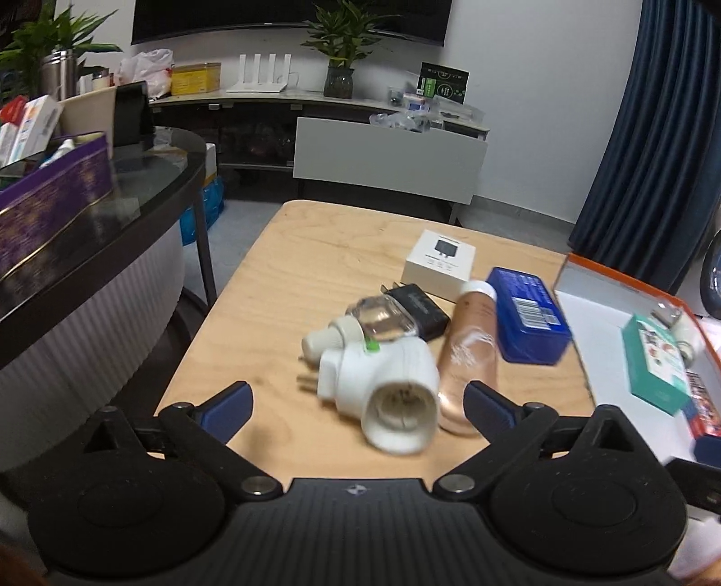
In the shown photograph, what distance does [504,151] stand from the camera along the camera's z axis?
134.6cm

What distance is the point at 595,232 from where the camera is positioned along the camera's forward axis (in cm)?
125.2

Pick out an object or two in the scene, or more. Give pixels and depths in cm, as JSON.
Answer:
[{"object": "table", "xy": [289, 271], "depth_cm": 29.8}]

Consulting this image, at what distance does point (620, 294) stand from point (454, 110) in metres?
1.07

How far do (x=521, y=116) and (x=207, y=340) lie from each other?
5.170ft

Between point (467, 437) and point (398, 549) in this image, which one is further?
point (467, 437)

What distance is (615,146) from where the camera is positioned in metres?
1.05

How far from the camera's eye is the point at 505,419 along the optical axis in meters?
0.10

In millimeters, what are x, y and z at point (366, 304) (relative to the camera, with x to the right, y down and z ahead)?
(6, -3, 234)

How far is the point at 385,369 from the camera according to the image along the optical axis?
0.16m

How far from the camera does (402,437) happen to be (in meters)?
0.17

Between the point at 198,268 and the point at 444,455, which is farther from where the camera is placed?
the point at 198,268

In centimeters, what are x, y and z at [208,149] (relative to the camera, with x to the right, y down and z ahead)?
(-50.6, -53.8, 96.7)

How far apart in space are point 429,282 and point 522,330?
0.10 metres

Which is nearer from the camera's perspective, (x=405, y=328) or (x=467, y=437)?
(x=467, y=437)

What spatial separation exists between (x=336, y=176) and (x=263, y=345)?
911 mm

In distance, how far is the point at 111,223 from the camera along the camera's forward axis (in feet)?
0.73

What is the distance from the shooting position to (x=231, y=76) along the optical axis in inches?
44.25
